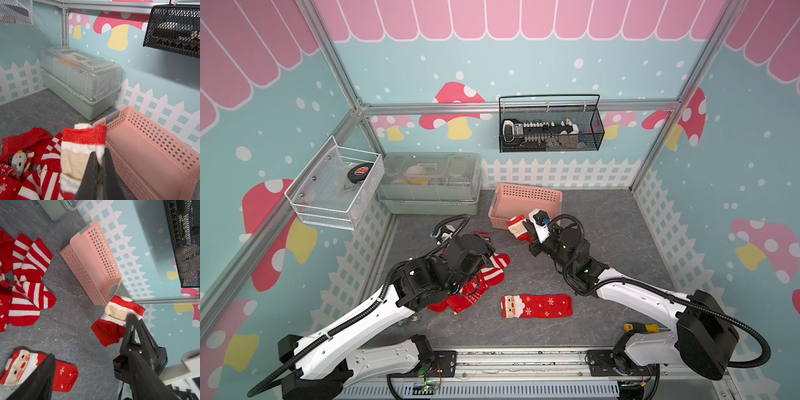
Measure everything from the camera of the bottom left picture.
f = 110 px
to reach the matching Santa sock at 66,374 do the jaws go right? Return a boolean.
False

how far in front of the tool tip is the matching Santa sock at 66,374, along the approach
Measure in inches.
7.1

